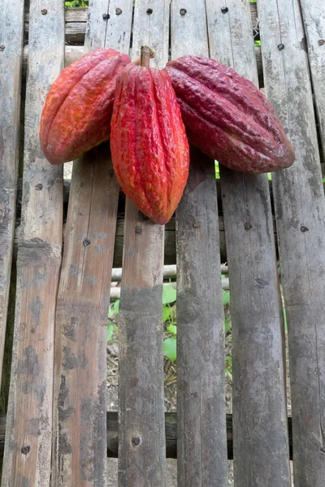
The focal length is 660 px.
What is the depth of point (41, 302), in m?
0.793
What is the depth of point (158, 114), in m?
0.751
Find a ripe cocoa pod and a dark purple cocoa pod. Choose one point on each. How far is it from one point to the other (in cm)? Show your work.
Ripe cocoa pod: pixel (149, 142), depth ~ 73.9 cm
Dark purple cocoa pod: pixel (228, 116), depth ~ 77.6 cm
Offset in the image plane ~ 9.8 cm
Depth offset = 77.6 - 73.9 = 3.7 cm
Distance = sqrt(offset in the image plane**2 + depth offset**2) = sqrt(9.8**2 + 3.7**2) = 10.5 cm
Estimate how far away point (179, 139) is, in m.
0.754
